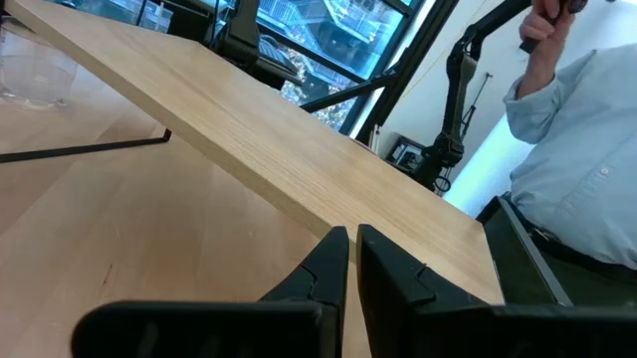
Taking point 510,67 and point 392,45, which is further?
point 392,45

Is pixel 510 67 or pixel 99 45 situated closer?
pixel 99 45

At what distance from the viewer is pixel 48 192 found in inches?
11.34

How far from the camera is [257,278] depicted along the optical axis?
32.9cm

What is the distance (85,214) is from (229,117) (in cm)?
17.2

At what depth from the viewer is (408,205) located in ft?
0.901

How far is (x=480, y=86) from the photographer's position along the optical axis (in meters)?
2.981

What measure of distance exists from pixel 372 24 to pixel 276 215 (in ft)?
10.183

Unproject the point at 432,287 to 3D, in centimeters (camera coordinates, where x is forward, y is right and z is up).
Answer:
(6.3, 2.2, -2.1)

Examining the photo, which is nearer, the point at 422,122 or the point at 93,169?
the point at 93,169

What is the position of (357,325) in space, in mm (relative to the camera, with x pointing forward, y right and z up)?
(348, 39, -155)

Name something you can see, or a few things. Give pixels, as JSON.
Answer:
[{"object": "light shirt", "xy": [576, 170]}]

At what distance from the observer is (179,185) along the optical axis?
39.3cm

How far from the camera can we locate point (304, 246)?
417 millimetres

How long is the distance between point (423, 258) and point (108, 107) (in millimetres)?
477

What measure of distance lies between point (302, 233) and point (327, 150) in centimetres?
18.1

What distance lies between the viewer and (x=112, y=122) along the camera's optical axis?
17.00 inches

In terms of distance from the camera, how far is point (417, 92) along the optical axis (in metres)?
3.372
